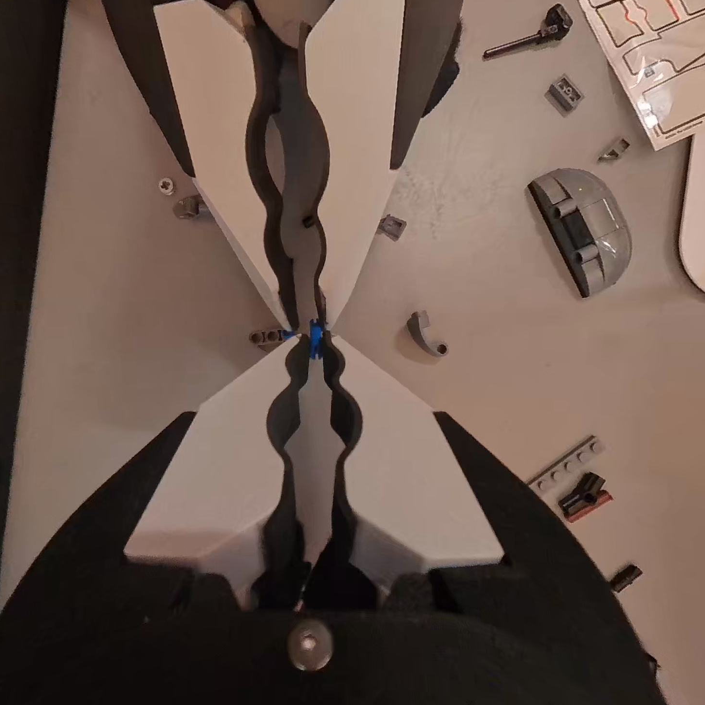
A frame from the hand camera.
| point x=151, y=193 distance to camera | 19.8 centimetres |
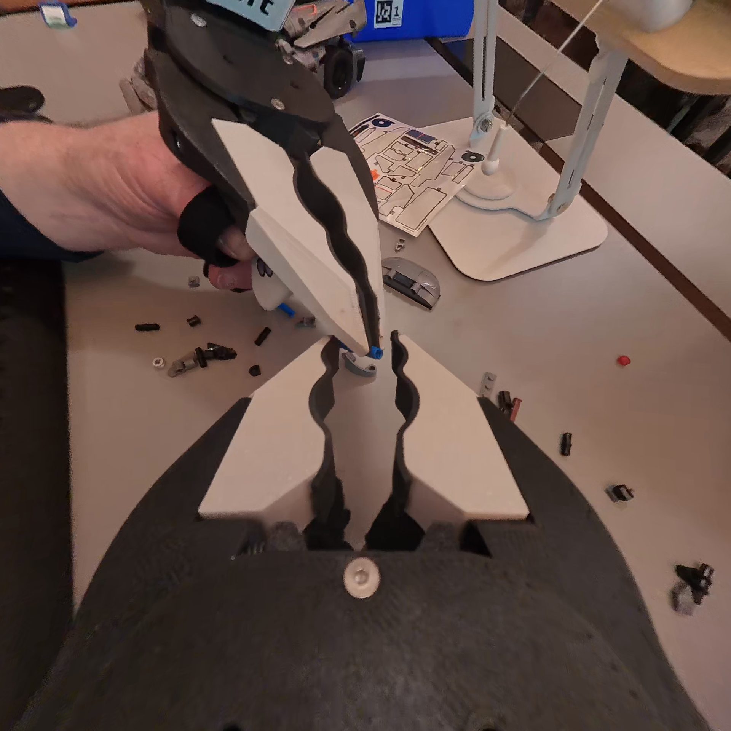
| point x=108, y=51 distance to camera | 42.3 centimetres |
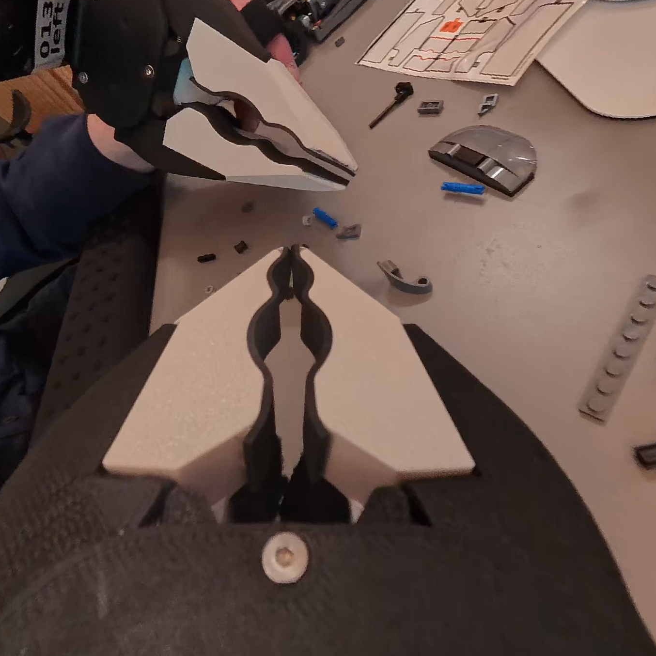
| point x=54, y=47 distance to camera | 16.3 centimetres |
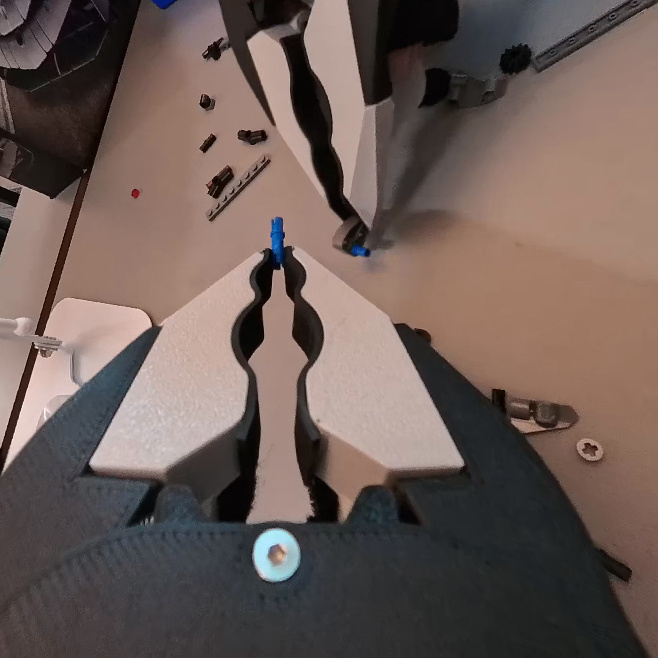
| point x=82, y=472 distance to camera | 6.1 centimetres |
